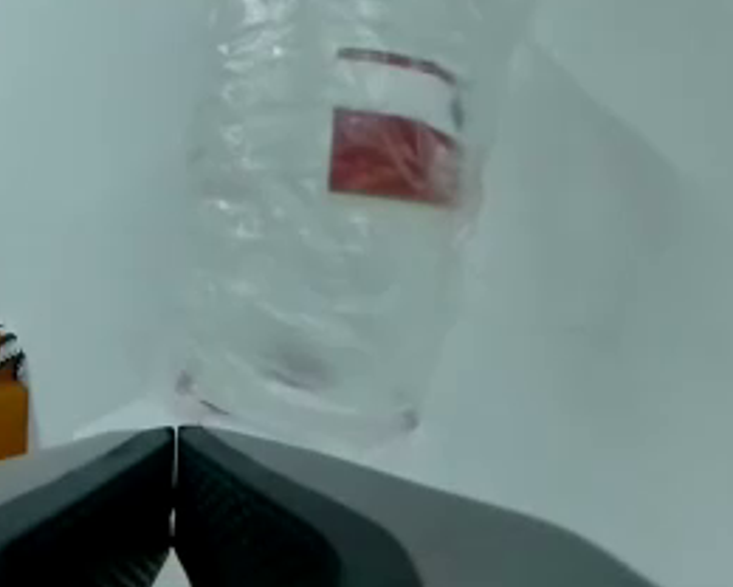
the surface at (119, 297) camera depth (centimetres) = 75.9
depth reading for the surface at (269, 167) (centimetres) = 32.2
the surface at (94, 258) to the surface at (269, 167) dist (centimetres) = 66.6
